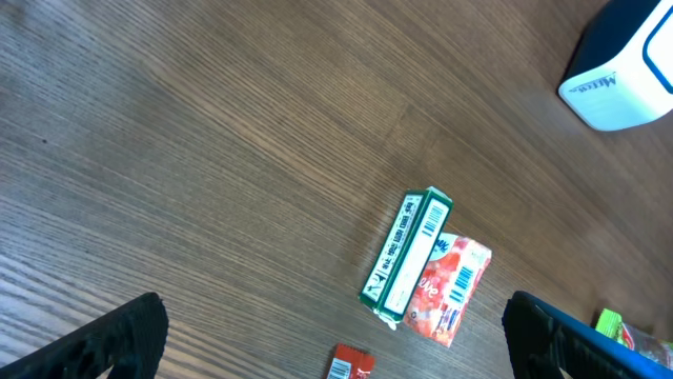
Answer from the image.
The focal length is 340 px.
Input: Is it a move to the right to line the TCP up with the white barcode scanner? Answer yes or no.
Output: yes
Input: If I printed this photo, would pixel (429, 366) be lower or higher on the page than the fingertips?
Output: lower
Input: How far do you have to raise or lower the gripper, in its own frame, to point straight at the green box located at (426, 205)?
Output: down by 1.8 inches
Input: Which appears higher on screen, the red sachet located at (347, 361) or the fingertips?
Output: the fingertips
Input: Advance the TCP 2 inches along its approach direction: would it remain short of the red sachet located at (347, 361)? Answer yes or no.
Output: yes
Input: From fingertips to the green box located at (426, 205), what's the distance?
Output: 6.5 inches
